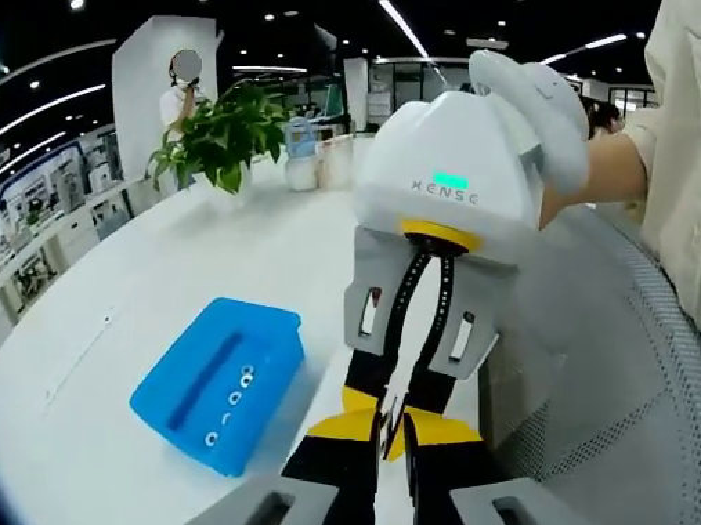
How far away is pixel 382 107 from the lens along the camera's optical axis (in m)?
4.945

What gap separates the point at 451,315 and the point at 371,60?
5.857 metres

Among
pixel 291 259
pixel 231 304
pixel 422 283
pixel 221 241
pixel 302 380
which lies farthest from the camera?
pixel 221 241

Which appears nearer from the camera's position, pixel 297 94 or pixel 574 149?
pixel 574 149

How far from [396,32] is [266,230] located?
4903 mm

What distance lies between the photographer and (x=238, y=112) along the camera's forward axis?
0.590 metres

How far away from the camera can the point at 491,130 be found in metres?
0.072

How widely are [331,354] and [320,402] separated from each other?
0.061 metres

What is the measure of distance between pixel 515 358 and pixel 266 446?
25.6cm

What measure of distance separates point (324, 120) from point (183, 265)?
1614 millimetres

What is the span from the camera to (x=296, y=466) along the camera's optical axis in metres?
0.065

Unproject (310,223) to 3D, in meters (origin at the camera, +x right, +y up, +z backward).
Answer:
(-0.084, 0.081, -0.599)

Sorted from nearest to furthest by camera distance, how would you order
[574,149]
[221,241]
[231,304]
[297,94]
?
[574,149], [231,304], [221,241], [297,94]

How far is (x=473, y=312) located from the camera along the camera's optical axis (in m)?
0.129

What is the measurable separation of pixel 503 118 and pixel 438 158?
0.086 feet

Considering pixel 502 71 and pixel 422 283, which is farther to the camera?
pixel 422 283

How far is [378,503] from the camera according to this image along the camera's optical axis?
6.32 inches

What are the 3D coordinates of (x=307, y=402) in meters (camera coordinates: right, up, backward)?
(-0.044, -0.130, -0.249)

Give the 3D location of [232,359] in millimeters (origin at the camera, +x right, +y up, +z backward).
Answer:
(-136, -108, -299)

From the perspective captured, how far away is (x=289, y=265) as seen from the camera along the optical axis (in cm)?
46.2

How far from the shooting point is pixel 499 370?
25.0 cm

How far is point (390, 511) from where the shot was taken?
153 mm

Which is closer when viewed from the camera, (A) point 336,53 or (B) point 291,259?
(B) point 291,259
